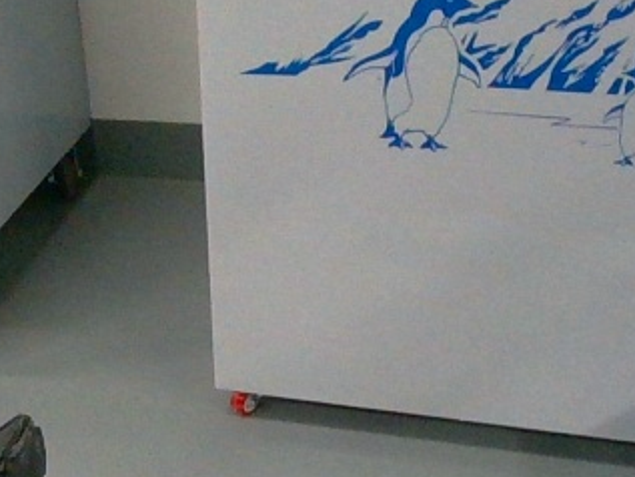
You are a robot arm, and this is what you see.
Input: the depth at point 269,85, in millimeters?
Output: about 622 mm
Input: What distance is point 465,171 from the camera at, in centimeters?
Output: about 63.0 cm
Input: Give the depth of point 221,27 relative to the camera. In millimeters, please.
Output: about 605 mm
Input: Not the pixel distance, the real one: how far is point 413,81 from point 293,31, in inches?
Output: about 3.8 in
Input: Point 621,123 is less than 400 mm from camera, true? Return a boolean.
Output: false
